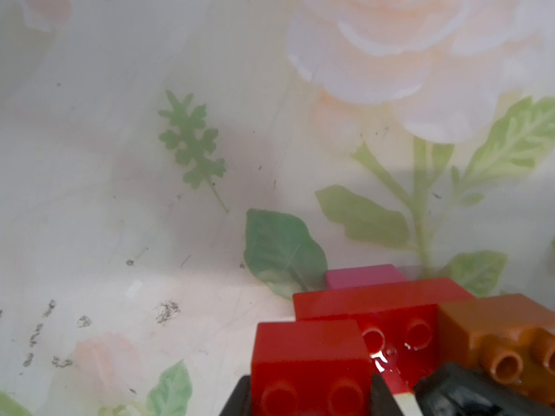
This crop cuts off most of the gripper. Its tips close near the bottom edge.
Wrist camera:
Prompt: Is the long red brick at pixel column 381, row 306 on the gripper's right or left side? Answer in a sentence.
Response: Relative to the end effector, the long red brick at pixel column 381, row 306 falls on the right.

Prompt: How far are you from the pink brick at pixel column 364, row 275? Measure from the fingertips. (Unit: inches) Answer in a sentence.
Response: Measured at the fingertips, my distance to the pink brick at pixel column 364, row 275 is 2 in.

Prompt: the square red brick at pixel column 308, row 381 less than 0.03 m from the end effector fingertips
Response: Yep

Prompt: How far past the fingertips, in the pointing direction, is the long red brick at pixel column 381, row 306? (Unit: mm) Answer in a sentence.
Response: Measured along the approach axis, the fingertips are short of the long red brick at pixel column 381, row 306 by 24 mm.

